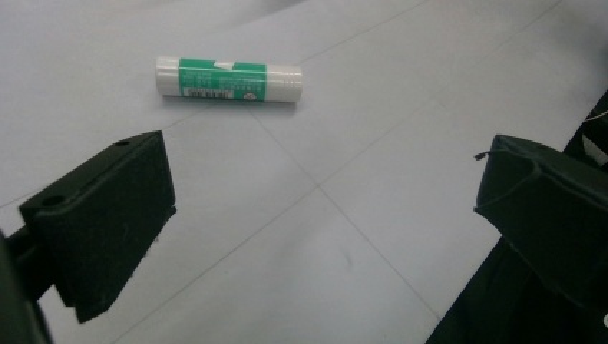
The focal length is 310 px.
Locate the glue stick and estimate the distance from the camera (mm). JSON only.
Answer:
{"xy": [227, 79], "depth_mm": 204}

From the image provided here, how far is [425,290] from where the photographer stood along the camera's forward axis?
0.183m

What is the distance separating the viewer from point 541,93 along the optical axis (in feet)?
0.991

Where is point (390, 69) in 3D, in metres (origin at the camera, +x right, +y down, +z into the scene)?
(0.078, -0.090, 0.273)

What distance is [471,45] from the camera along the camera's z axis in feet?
1.041

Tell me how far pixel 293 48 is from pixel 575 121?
0.904 ft

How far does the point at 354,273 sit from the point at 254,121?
0.391ft

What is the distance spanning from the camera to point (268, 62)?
0.247 metres

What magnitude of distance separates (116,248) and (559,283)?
93 millimetres

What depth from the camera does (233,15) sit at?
26.6cm

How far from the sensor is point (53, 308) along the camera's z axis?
0.462 ft

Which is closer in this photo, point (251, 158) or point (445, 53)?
point (251, 158)

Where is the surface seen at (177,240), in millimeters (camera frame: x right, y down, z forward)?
(-68, 37, 167)

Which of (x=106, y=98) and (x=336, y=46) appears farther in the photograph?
(x=336, y=46)

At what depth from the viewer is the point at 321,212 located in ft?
0.632

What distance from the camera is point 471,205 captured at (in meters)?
0.219

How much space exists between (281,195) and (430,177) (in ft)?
0.363

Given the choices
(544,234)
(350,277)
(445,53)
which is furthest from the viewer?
(445,53)
